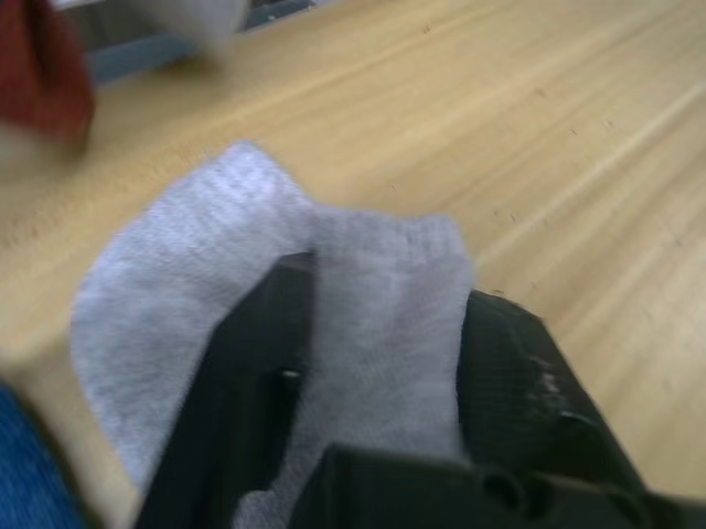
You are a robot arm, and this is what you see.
(1) Where along the depth axis is the light grey sock at 364,276, counting from the camera? No need to be exact. Answer in a sentence.
Solution: It's 10 centimetres away.
(2) Identify the one closer to the camera: pixel 415,81 or pixel 566,321. Answer in a sentence.
Solution: I'd say pixel 566,321.
(3) Identify whichever of pixel 408,344 and pixel 703,174 lies farther from the camera. Tell me briefly.
Solution: Pixel 703,174.
(4) depth of pixel 673,430
No need to be exact. Tell me briefly.
Solution: Maybe 12 centimetres.
(5) Am I right that pixel 20,313 is closer to the camera than pixel 333,115, or not? (yes/no)
Solution: Yes.
